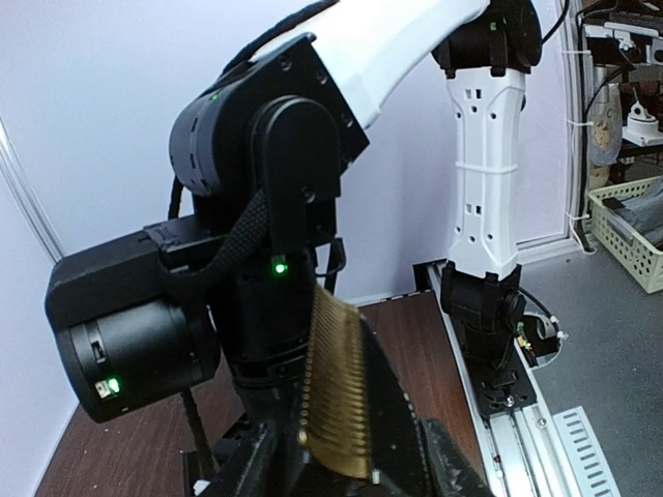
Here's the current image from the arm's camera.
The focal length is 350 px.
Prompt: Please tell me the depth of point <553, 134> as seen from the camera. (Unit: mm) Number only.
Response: 468

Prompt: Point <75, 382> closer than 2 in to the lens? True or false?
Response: False.

